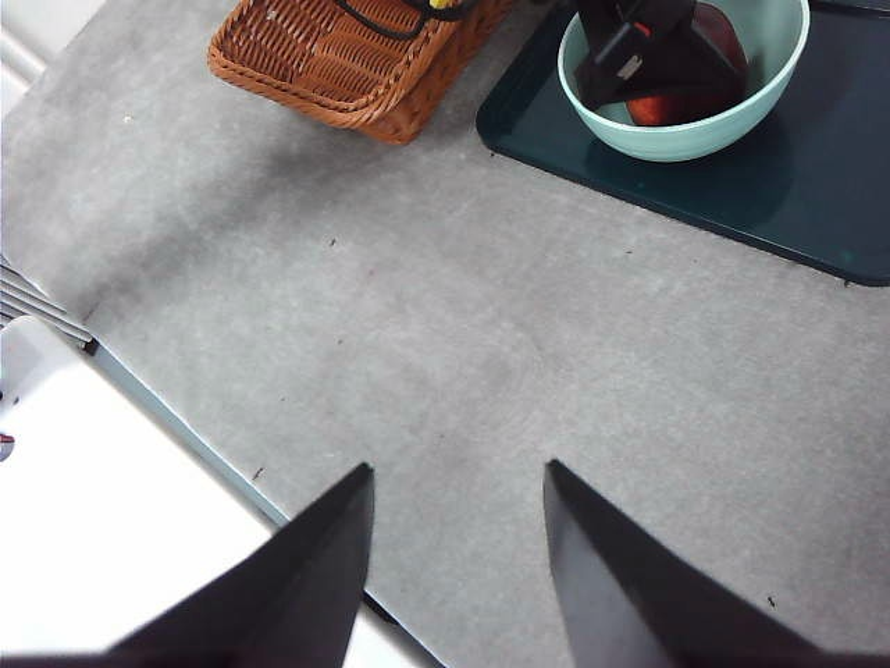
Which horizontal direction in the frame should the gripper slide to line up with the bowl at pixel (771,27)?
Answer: right
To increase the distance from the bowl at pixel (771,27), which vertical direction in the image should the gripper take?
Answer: down
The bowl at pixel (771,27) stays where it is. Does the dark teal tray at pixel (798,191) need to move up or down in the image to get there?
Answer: up
